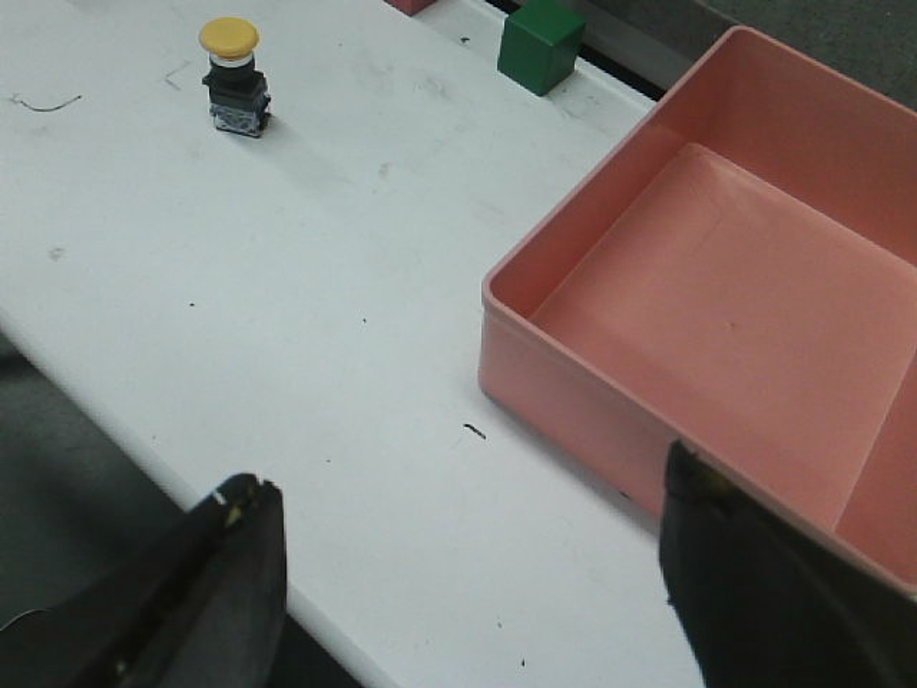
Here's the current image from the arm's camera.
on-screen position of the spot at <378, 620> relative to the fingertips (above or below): below
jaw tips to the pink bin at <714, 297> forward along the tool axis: 0.375 meters
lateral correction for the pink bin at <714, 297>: right
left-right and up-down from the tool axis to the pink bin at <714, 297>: right: 0.176 meters, down: 0.083 meters
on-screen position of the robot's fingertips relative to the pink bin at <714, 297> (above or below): below
